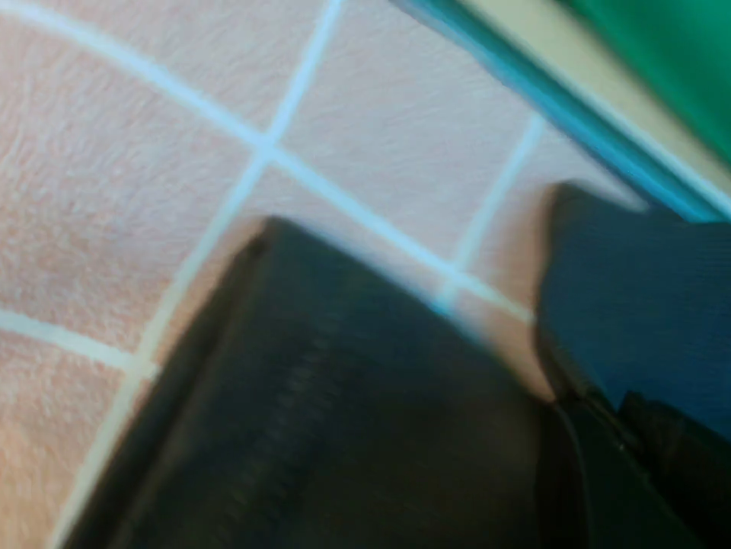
Question: Which one is deeper in the image, the spot at (250, 390) or the spot at (677, 321)? Answer in a sentence.
Answer: From the camera's viewpoint, the farther of the spot at (677, 321) and the spot at (250, 390) is the spot at (677, 321).

Question: Please report the distance between the lens and the spot at (646, 228). A rough figure will do. Answer in a sentence.
Answer: The z-distance from the camera to the spot at (646, 228) is 16cm.

Question: Work out how far the spot at (677, 321) is from the spot at (250, 390). A rough figure will do. Answer in a sentence.
Answer: Going straight from the spot at (677, 321) to the spot at (250, 390) covers 10cm.

Question: Could you estimate how far the spot at (110, 417) is from the camera? A rough figure will do. Answer in a sentence.
Answer: The spot at (110, 417) appears at a camera distance of 11cm.

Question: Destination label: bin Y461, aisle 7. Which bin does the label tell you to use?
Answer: The label says to use bin Y461.

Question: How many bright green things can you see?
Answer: I can see one bright green thing.

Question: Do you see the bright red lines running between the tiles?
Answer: The lines are pale, not red.

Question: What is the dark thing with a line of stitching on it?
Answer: A piece of dark fabric.

